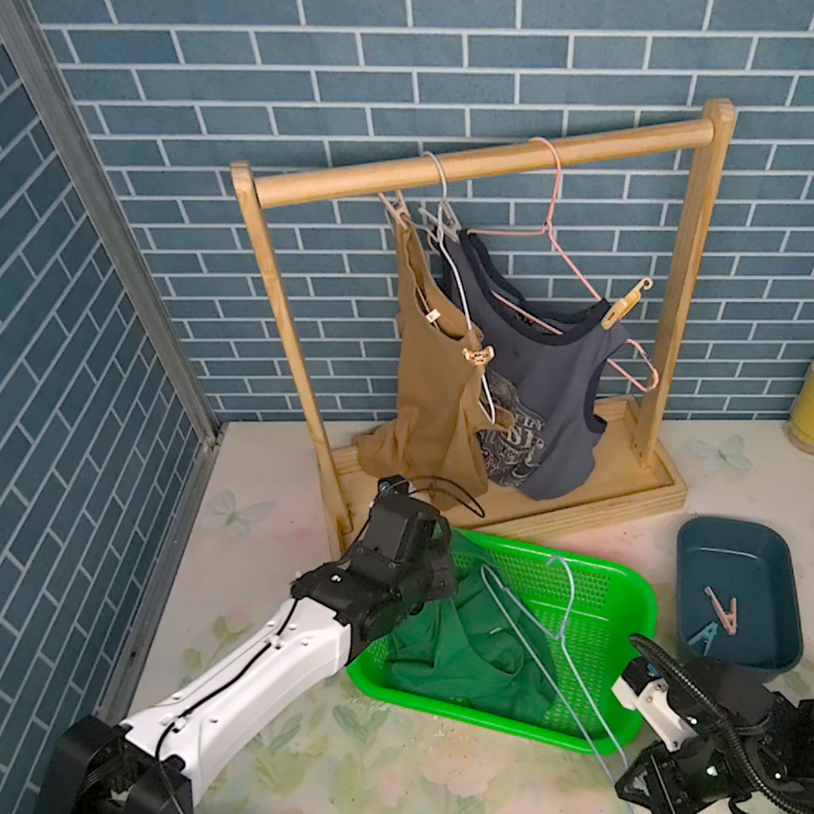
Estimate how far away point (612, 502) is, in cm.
106.7
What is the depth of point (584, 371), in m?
0.855
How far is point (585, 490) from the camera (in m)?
1.086
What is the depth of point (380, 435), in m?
1.145
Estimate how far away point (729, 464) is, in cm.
118.7
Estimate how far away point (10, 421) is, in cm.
77.2
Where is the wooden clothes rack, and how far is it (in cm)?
(652, 481), 115.6 cm
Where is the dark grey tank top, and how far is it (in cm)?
(541, 421), 100.1 cm
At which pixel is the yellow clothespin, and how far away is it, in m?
(618, 312), 0.771 m
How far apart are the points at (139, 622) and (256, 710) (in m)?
0.660
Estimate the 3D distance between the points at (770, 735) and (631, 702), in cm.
16.2
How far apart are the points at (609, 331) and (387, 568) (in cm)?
38.7
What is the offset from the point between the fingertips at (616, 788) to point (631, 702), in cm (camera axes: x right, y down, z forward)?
1.0, -9.9, -2.8
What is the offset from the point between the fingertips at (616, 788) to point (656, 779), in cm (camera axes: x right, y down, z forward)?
2.0, -5.0, -9.2
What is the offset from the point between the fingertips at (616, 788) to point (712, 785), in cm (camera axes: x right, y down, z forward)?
6.8, -5.1, -10.6
